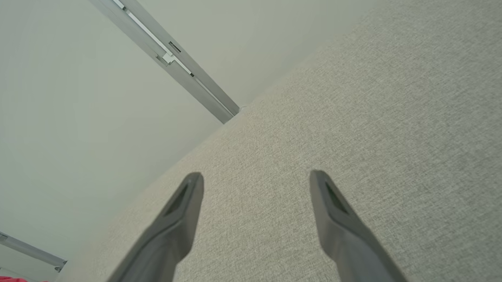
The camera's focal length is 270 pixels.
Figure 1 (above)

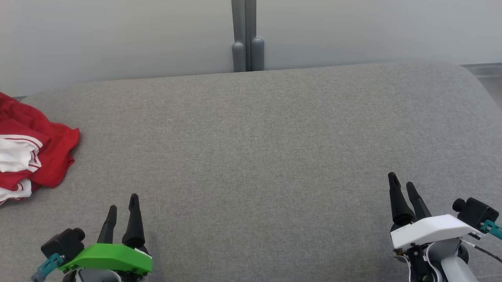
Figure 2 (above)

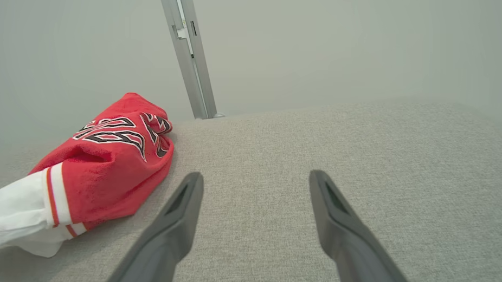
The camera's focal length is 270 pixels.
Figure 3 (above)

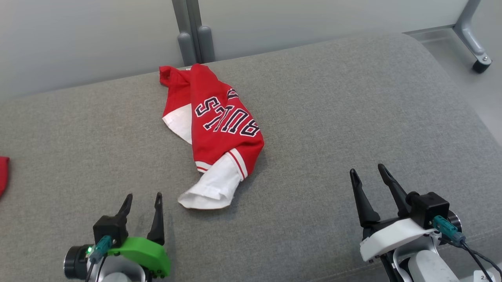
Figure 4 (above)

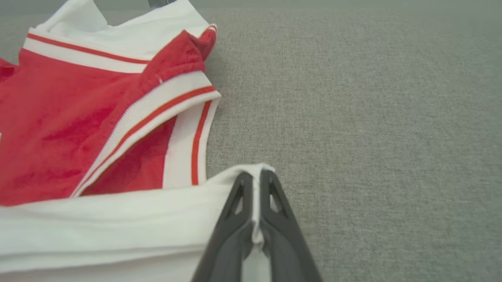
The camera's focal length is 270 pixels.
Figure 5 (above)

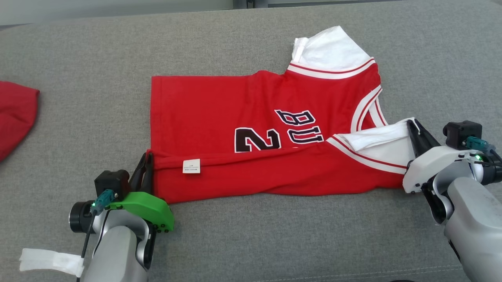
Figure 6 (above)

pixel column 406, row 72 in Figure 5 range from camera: 8 inches
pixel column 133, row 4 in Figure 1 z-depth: 25 inches
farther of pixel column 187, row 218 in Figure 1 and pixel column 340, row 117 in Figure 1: pixel column 340, row 117 in Figure 1
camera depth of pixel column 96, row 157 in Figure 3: 9 inches
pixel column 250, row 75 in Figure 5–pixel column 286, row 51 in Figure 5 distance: 2 inches
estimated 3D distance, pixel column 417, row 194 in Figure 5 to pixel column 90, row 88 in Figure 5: 8 inches
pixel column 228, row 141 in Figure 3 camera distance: 15 inches
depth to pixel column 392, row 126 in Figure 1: 9 inches
